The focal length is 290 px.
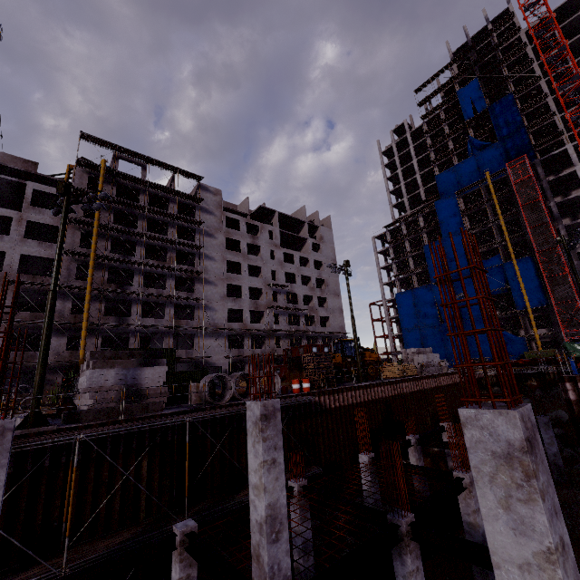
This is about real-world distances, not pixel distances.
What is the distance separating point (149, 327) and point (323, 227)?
141 feet

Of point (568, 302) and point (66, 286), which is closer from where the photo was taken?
point (66, 286)

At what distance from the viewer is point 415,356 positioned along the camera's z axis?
109 ft

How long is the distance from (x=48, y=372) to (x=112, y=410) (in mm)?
22788

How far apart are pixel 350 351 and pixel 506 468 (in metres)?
27.4

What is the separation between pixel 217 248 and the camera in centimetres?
4622

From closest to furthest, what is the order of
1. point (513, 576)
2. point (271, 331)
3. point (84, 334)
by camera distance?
point (513, 576) → point (84, 334) → point (271, 331)

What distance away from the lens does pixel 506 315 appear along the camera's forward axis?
48562mm

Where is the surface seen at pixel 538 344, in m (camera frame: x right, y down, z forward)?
(36.27, 7.99, 42.28)

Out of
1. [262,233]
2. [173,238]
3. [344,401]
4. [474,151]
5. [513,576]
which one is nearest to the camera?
[513,576]

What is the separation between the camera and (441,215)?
56750mm

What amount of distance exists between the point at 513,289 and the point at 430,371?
25980 millimetres

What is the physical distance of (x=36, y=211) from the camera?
107 ft

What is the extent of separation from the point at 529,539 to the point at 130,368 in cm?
1778

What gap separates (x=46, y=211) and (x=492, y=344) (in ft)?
142

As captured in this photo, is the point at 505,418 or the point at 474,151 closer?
the point at 505,418

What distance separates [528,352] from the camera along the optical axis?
4188 centimetres

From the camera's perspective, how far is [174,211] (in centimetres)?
4322

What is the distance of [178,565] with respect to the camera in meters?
9.09

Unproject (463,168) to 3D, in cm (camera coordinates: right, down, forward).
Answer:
(3499, -2458, 5847)

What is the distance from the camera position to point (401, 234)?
6969cm

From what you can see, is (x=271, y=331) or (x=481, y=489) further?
(x=271, y=331)

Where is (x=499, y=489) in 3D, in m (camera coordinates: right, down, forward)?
(2.29, 2.18, 3.17)
